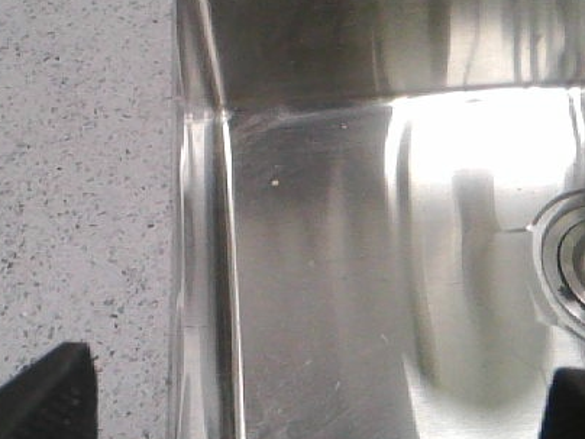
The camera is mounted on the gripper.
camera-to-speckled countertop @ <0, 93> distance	32 centimetres
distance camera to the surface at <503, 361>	47 centimetres
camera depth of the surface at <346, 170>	54 centimetres
